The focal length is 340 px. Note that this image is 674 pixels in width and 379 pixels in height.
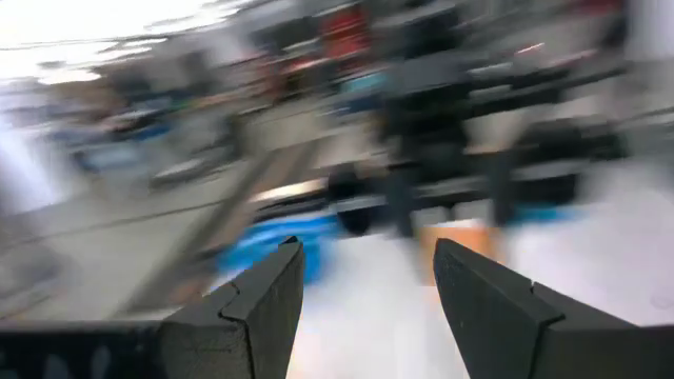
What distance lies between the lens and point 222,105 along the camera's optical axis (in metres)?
4.252

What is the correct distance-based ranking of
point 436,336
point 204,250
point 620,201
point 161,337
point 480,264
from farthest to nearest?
point 204,250, point 620,201, point 436,336, point 480,264, point 161,337

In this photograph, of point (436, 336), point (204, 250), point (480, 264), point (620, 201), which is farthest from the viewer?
point (204, 250)

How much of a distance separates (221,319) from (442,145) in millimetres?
221

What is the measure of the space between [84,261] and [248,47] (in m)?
2.889

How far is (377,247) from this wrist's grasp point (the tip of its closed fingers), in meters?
0.447

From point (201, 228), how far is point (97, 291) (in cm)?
86.3

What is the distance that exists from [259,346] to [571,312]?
0.058m

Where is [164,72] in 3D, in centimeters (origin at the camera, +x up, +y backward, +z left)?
(142.4, -399.6, 207.3)

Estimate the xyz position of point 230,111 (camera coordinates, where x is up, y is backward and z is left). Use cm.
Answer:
(103.0, -429.4, 139.1)

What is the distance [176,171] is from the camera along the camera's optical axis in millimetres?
4320

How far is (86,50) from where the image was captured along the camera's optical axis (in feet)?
12.323

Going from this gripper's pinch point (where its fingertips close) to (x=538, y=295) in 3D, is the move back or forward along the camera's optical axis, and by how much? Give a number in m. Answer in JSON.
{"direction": "back", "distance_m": 0.042}

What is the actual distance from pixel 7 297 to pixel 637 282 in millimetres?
3836

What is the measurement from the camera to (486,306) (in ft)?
0.246

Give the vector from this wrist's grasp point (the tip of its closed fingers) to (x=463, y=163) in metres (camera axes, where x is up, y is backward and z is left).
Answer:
(0.040, -0.132, -0.078)

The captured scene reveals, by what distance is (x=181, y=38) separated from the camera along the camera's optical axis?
394.7cm

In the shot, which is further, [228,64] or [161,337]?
[228,64]

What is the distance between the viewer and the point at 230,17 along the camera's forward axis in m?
4.008

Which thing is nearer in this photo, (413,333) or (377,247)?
(413,333)

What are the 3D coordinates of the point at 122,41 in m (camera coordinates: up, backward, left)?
(1.705, -3.805, 2.455)

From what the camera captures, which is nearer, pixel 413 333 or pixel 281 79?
pixel 413 333

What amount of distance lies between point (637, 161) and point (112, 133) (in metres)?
4.755

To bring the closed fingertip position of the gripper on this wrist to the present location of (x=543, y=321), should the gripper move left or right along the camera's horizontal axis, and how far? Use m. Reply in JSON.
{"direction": "right", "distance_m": 0.025}

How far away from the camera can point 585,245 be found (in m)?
0.425

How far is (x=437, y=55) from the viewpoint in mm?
253

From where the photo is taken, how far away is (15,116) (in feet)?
12.071
